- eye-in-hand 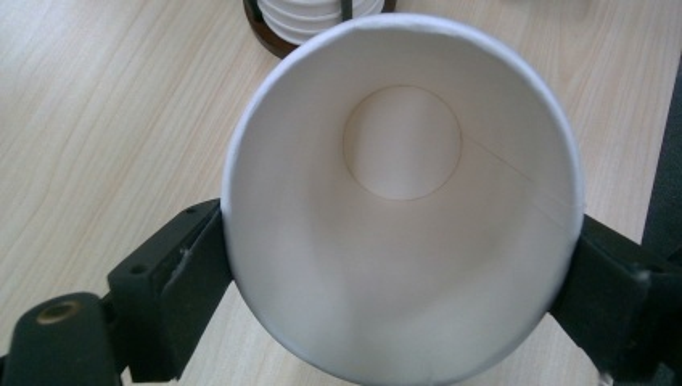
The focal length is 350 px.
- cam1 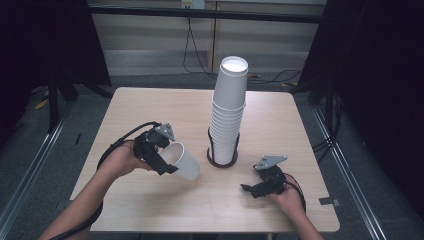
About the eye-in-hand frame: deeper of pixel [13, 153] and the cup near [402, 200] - pixel [13, 153]
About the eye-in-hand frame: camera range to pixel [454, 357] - 8 cm
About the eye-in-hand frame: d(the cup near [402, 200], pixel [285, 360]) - 13 cm
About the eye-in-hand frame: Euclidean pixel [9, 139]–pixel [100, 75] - 7 cm
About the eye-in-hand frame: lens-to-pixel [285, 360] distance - 20 cm
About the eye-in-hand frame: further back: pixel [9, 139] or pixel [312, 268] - pixel [9, 139]
